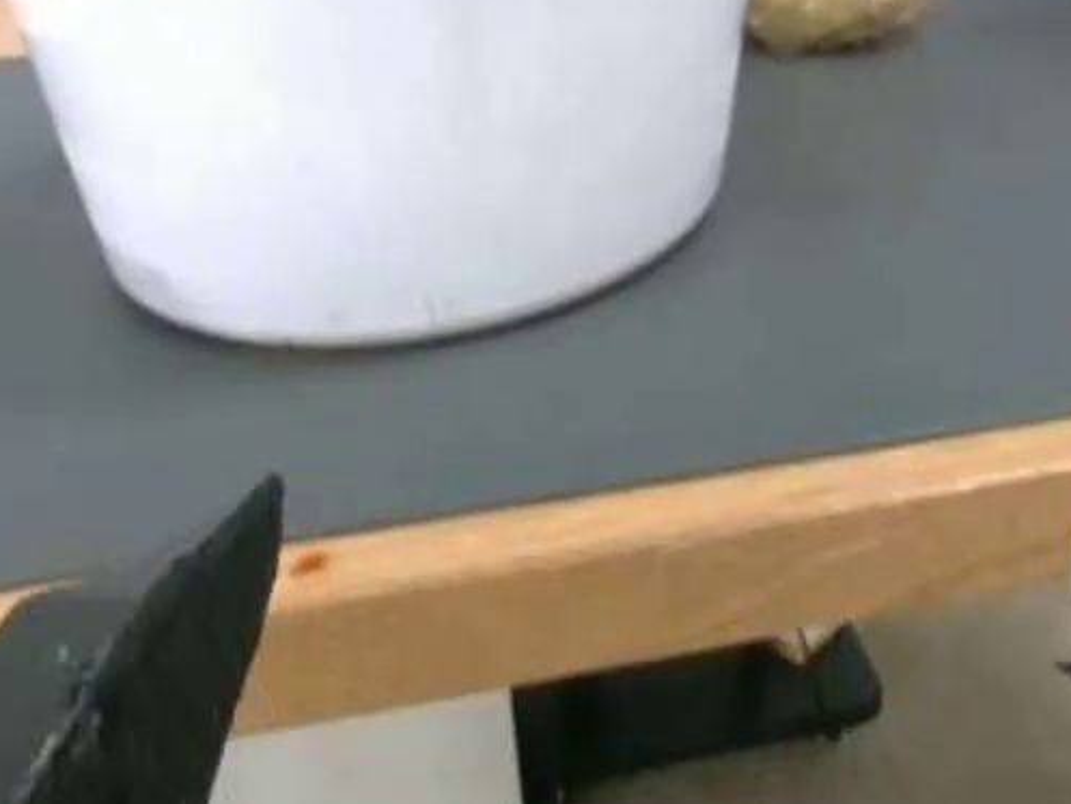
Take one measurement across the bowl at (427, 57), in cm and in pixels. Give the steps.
True size ≈ 18.1 cm
Opposite edges: (31, 57), (740, 57)
Size in pixels = 740 - 31 = 709 px
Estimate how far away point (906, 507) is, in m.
0.21
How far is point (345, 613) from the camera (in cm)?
19.9
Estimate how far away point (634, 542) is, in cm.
20.4
